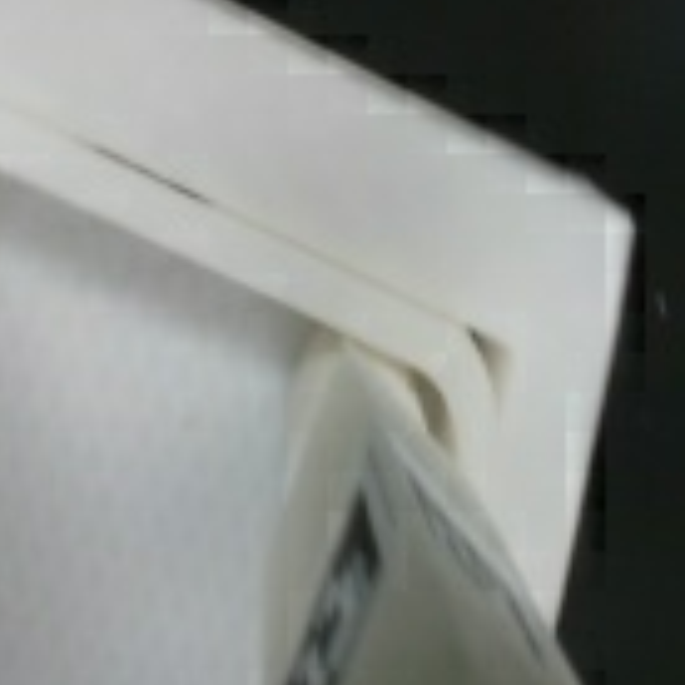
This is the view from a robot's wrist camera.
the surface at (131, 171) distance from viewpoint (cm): 15
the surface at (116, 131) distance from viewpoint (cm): 15
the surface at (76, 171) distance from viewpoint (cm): 15
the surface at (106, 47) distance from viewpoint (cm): 15
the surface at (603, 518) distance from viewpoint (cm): 20
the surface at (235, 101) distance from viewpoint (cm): 15
